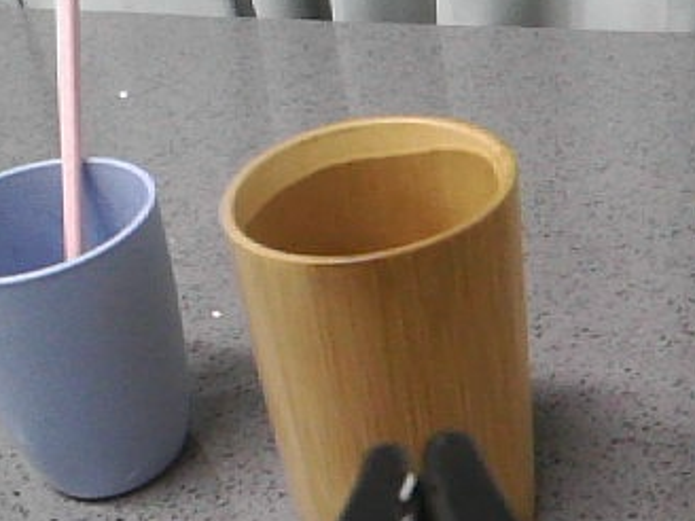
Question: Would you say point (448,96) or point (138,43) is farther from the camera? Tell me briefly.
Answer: Point (138,43) is further.

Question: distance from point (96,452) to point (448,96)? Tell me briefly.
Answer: About 34.3cm apart.

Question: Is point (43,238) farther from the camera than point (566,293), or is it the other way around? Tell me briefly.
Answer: Point (566,293) sits farther back.

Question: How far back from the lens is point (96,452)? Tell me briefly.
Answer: Somewhere near 36.3cm.

